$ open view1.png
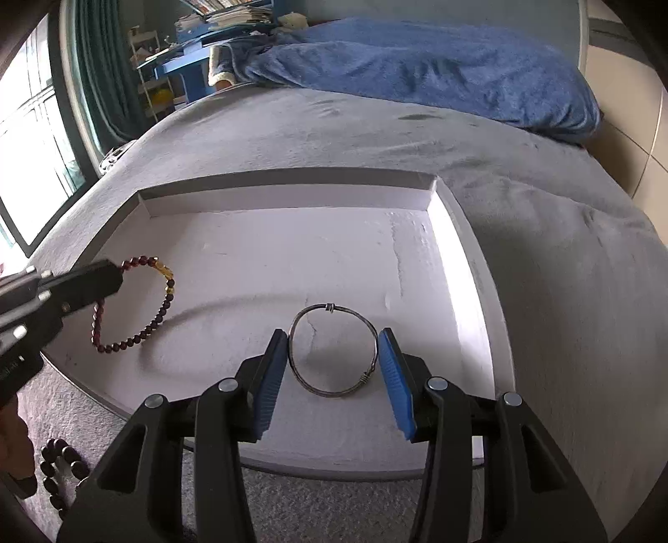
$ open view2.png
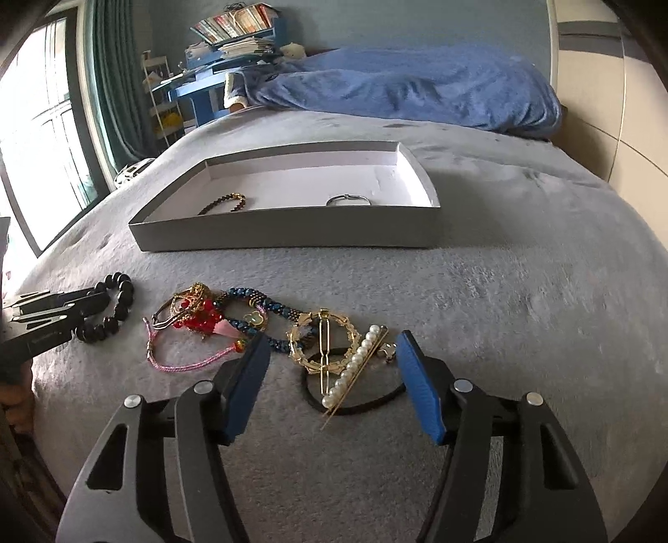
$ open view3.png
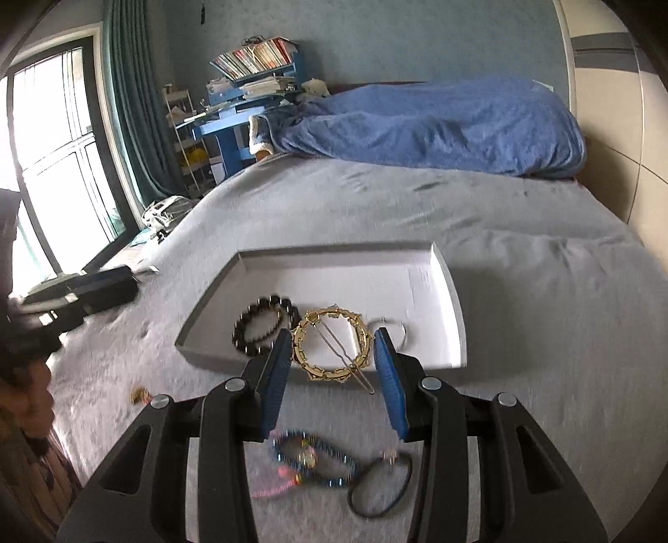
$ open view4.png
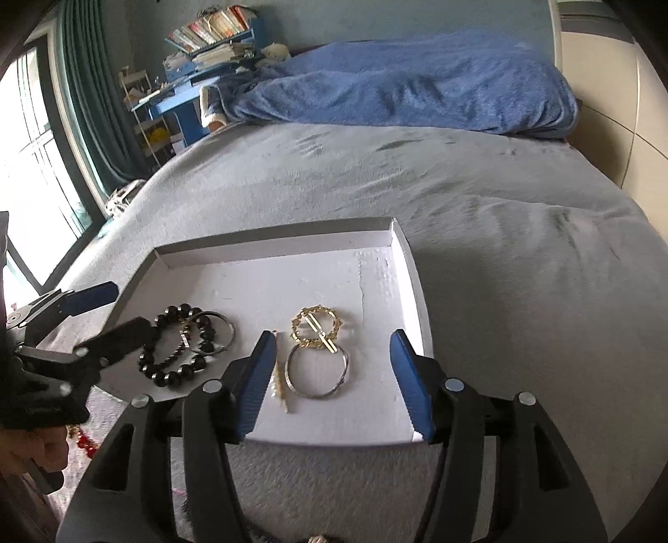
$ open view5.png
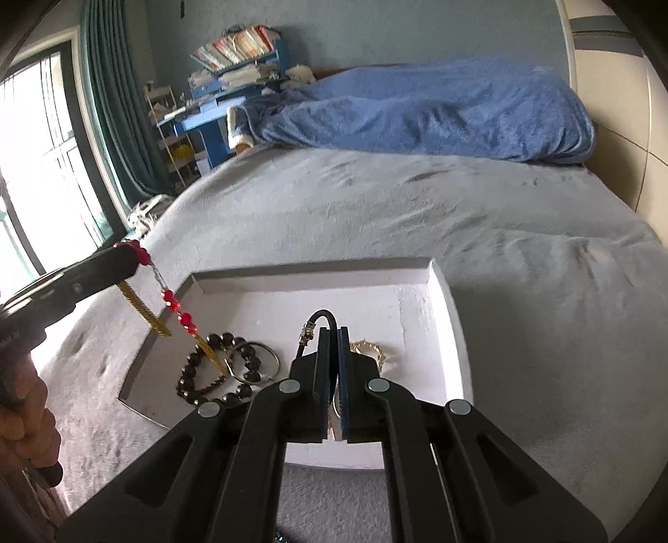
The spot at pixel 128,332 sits 28 cm from the camera.
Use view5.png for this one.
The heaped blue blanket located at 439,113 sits 67 cm from the camera.
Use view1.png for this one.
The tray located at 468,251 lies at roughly 13 cm from the camera.
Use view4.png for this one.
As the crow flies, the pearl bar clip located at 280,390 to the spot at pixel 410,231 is 21 cm.
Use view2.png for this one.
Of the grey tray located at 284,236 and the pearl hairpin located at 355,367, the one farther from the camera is the grey tray.
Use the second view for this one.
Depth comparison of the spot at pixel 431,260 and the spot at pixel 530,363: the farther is the spot at pixel 431,260.
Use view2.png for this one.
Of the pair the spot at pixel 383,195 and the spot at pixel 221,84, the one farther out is the spot at pixel 221,84.
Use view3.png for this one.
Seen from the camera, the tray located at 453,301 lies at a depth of 24 cm.
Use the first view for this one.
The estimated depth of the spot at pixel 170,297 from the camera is 15 cm.
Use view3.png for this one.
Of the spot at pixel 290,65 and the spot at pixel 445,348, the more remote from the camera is the spot at pixel 290,65.
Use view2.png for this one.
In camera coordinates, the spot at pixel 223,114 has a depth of 161 cm.
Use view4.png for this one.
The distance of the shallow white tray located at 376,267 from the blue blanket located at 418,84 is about 76 cm.
